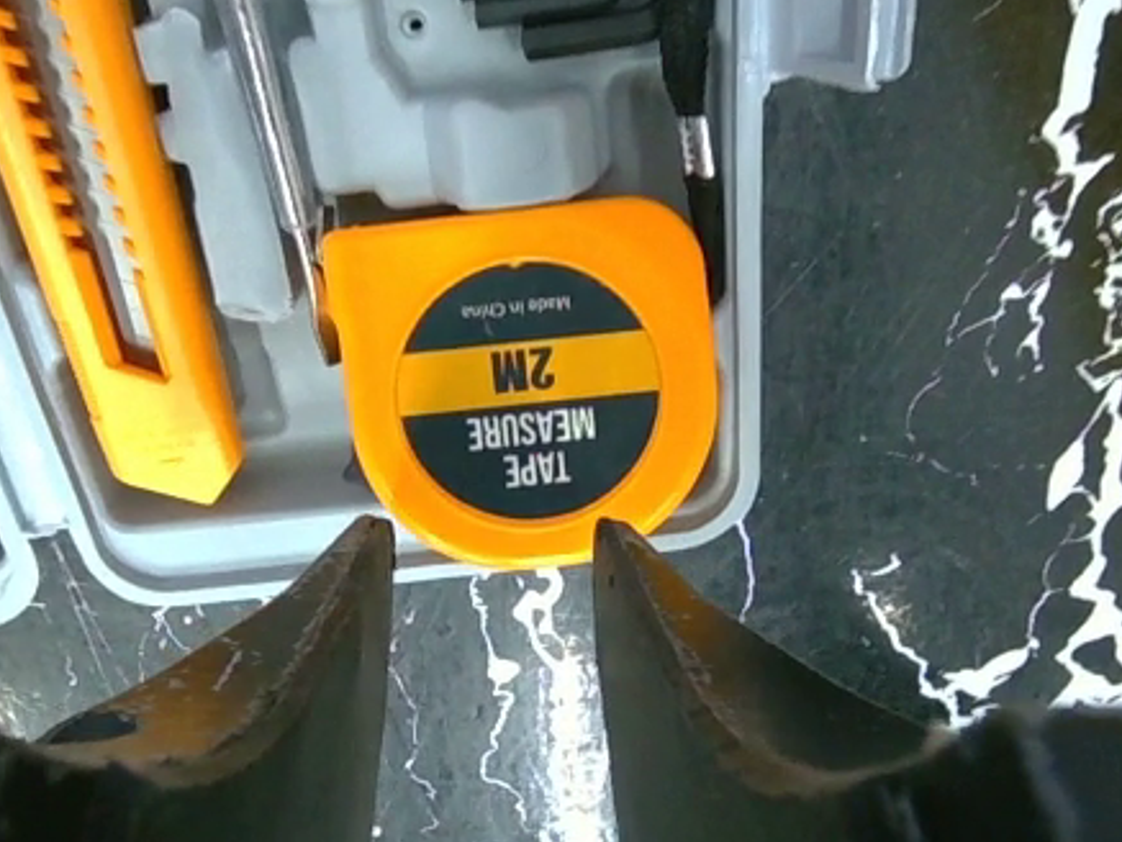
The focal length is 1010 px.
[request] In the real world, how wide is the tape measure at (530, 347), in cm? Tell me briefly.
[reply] Edge to edge, the tape measure at (530, 347) spans 5.7 centimetres.
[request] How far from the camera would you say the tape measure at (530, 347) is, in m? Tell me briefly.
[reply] Seen from the camera, the tape measure at (530, 347) lies at a depth of 0.155 metres.
